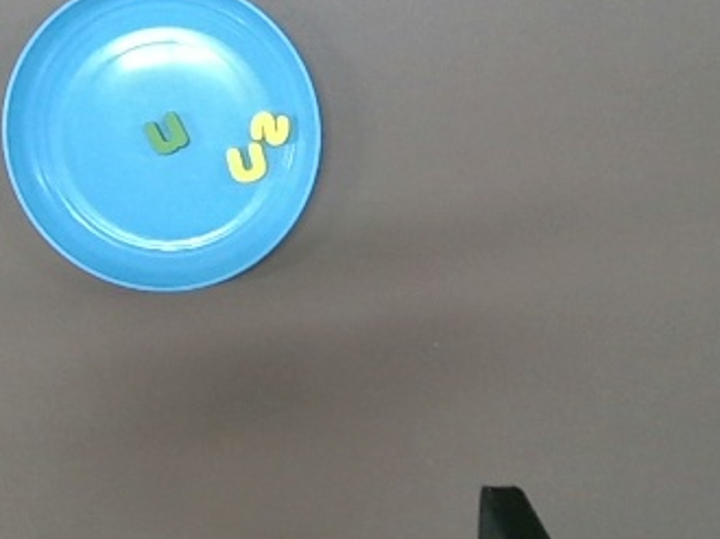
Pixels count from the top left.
Of pixel 214,166 and pixel 686,496, the one nearer the lens is pixel 214,166.
The distance from the blue plate @ 73,145 to pixel 42,310 is 11.5 cm.
The direct distance between pixel 210,162 and pixel 686,496 works out to 40.5 cm.
From the lens, the blue plate @ 73,145 is about 52.4 cm away.
The range from the camera to pixel 516,269 is 57.7 cm.
The z-distance from the camera to pixel 210,162 is 53.5 cm.
